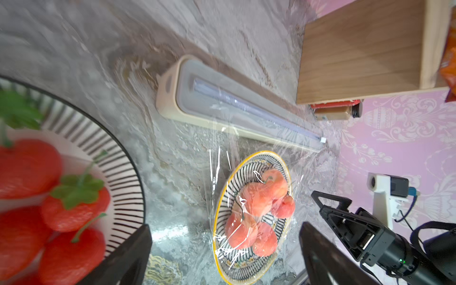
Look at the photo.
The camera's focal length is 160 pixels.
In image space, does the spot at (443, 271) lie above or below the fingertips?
below
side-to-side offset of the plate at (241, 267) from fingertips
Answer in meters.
right: 0.026 metres
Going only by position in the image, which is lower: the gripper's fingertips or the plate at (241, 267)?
the plate at (241, 267)
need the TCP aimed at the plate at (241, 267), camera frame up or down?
down
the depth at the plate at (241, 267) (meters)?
~0.269 metres
